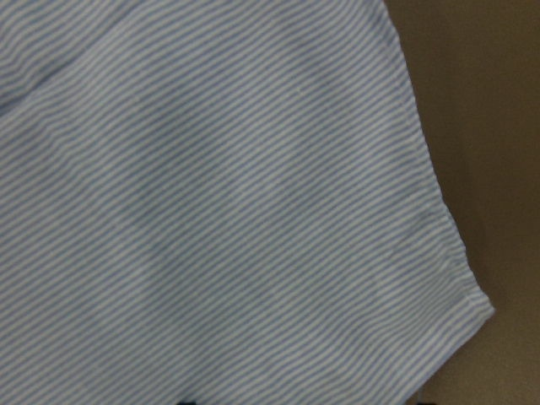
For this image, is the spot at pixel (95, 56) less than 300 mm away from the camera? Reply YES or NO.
YES.
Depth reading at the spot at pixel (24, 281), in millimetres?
About 128 mm.
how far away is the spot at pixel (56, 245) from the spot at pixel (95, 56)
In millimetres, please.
About 64 mm.
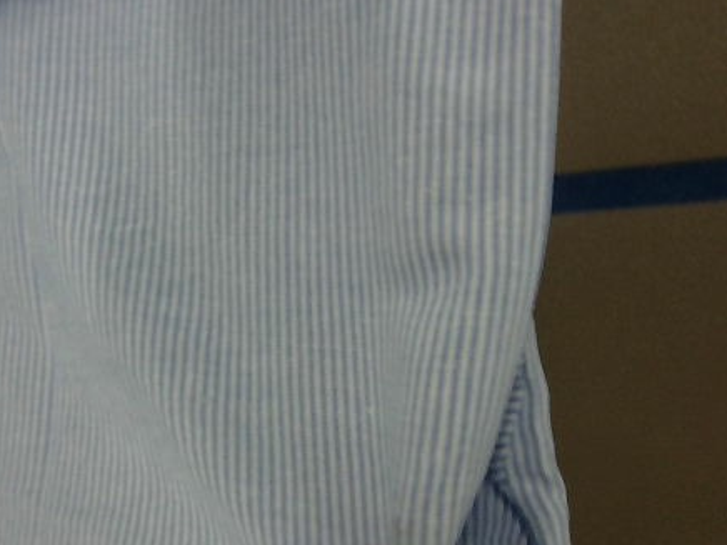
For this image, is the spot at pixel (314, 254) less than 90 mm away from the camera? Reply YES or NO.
NO.
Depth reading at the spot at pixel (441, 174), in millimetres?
About 170 mm.
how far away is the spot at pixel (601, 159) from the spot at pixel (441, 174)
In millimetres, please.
About 43 mm.
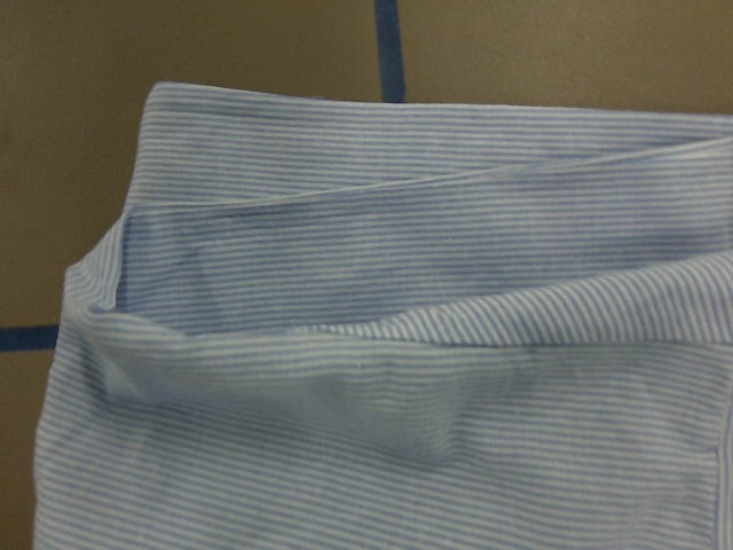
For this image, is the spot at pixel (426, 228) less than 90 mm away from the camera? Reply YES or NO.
NO.
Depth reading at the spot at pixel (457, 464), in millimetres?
About 176 mm.
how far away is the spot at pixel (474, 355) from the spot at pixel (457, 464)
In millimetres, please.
About 38 mm.
